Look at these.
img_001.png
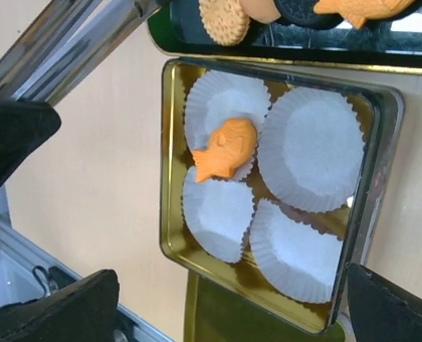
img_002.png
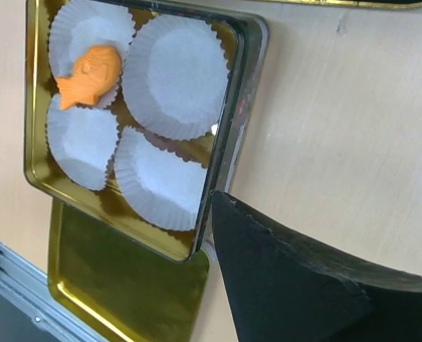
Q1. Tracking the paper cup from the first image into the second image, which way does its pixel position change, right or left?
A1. left

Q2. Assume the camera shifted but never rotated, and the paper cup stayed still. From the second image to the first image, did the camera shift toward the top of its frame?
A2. yes

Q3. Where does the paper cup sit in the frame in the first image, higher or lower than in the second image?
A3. lower

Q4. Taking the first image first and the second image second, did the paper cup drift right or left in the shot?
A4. left

